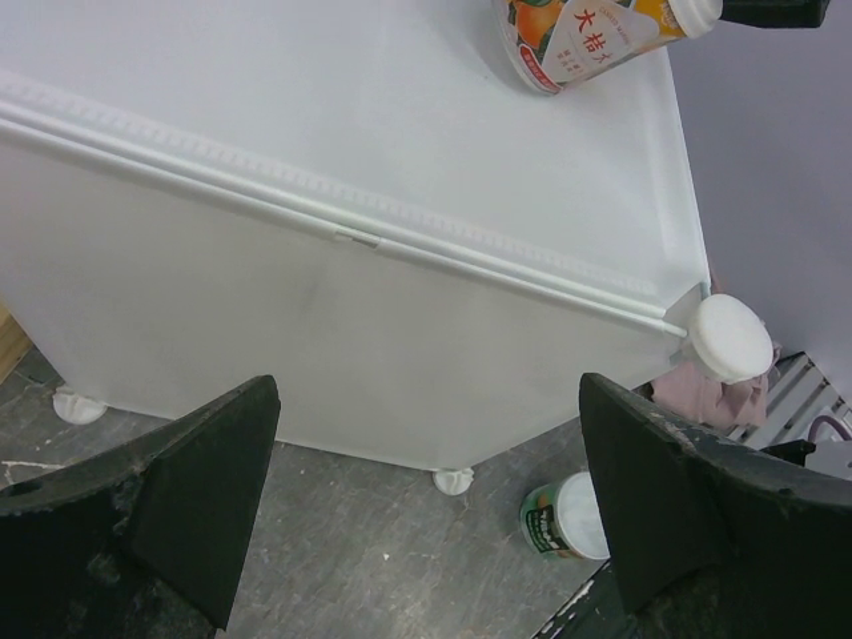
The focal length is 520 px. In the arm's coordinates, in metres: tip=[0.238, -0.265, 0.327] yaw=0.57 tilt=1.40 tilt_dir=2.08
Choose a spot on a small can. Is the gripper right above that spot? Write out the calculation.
Small can: at (563, 43)
Where the gripper would land: (300, 527)
Gap right in the image ~ 0.050 m
Gap up in the image ~ 0.146 m
Image right, in the arm's axes = (cos(yaw), sin(yaw)) = (cos(0.57), sin(0.57)) = (0.842, 0.540)
Image up, in the arm's axes = (-sin(yaw), cos(yaw)) = (-0.540, 0.842)
Move = gap right * image right + gap up * image up = 0.050 * (0.842, 0.540) + 0.146 * (-0.540, 0.842) = (-0.037, 0.150) m
Target = tip + move = (0.238, -0.265) + (-0.037, 0.150) = (0.201, -0.115) m
Length of the move = sqrt((-0.037)**2 + 0.150**2) = 0.154 m
Lined up (within 0.02 m)? 0.154 >= 0.02, so no
